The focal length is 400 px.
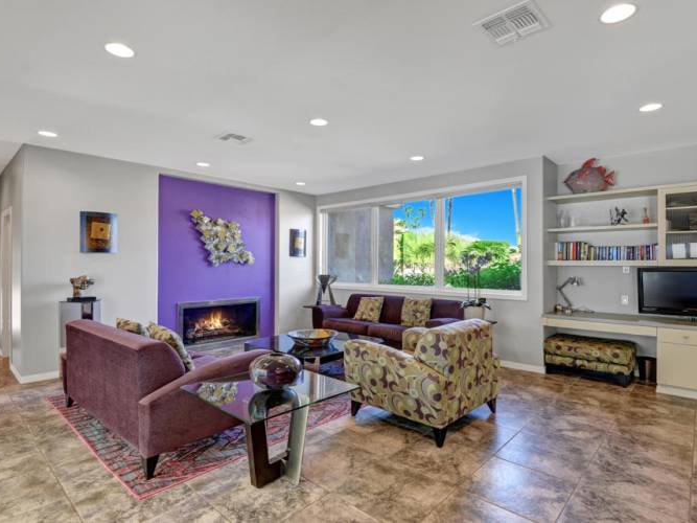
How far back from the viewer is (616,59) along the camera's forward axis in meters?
2.53

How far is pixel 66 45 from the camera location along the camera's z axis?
7.98 feet

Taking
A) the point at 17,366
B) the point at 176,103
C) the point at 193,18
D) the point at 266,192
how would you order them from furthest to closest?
the point at 266,192 → the point at 17,366 → the point at 176,103 → the point at 193,18

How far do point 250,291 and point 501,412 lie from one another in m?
4.48

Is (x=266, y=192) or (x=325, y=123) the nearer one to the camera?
(x=325, y=123)

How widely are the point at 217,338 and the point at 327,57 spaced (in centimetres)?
499

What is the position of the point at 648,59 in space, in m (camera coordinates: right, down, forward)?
(1.90, -1.28, 2.53)

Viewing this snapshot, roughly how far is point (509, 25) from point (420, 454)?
8.86 feet

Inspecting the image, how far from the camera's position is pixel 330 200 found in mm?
7440

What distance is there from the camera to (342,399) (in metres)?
3.87

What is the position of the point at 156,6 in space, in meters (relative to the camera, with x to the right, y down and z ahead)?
(-0.97, -1.28, 2.05)

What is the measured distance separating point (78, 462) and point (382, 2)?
3323mm

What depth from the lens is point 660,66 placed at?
2619 millimetres

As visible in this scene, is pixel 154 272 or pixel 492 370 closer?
pixel 492 370

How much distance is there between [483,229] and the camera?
18.6 ft

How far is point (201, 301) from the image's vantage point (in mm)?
6117

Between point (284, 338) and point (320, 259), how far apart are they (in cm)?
292

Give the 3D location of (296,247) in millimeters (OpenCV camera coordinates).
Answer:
(-932, -253, 7244)

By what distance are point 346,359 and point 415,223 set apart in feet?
11.6

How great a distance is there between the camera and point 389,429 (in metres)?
3.17

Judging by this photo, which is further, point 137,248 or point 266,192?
point 266,192

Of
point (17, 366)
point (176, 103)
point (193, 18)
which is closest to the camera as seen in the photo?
point (193, 18)

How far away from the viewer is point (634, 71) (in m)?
2.69
